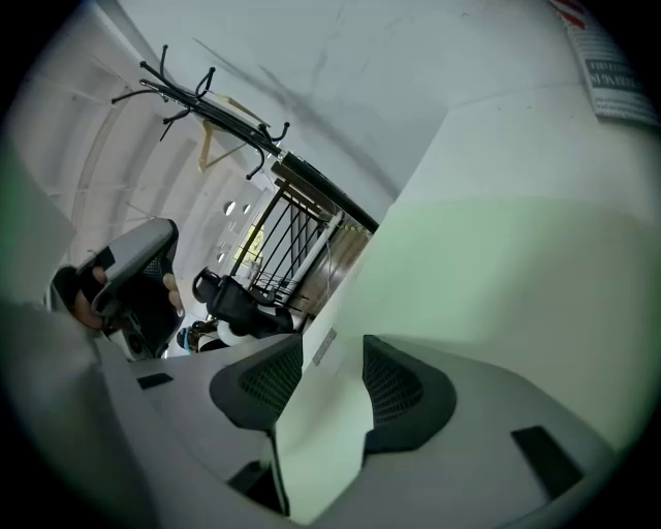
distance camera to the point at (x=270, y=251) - 2.360 meters
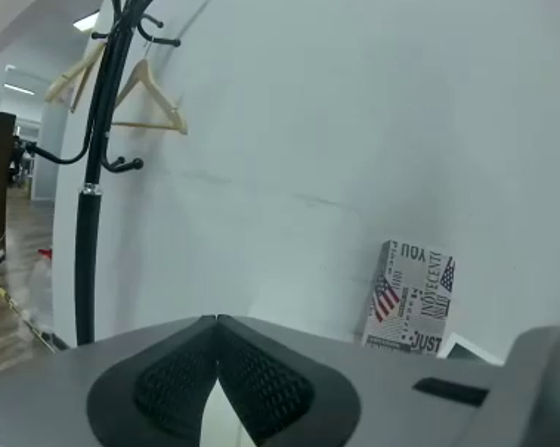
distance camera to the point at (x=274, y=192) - 0.530 meters
